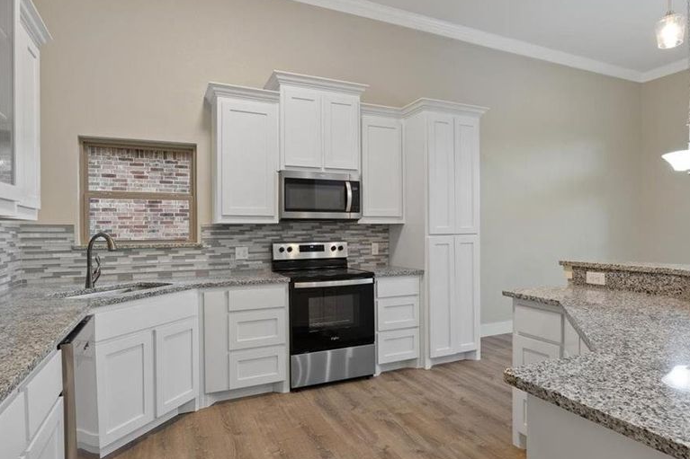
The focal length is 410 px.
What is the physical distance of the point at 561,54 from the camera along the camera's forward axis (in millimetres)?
5199

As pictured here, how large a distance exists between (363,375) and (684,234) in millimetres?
4962

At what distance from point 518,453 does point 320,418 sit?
1.17 metres

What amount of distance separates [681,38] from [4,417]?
376 centimetres

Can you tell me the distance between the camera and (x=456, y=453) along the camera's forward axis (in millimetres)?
2212

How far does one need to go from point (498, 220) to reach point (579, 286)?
7.48 feet

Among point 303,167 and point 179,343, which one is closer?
point 179,343

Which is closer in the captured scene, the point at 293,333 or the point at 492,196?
the point at 293,333

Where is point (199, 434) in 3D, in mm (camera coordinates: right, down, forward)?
(-869, 1224, 2446)

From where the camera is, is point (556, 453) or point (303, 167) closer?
point (556, 453)

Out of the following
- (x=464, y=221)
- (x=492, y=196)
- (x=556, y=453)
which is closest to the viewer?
(x=556, y=453)

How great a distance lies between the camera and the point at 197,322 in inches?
109

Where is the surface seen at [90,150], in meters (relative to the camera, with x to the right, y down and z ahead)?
(-1.91, -0.59, 3.07)

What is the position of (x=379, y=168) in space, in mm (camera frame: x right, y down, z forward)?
(312, -557, 3736)

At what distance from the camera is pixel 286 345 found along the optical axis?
3023mm

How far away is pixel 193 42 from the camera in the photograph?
335 cm

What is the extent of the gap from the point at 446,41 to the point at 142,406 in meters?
4.38

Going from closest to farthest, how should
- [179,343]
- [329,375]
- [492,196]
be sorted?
1. [179,343]
2. [329,375]
3. [492,196]

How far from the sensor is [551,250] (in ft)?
16.7

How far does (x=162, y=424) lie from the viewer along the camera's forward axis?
8.38ft

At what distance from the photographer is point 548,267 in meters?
5.04

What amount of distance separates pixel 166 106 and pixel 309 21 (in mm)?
1563

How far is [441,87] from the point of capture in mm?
4453
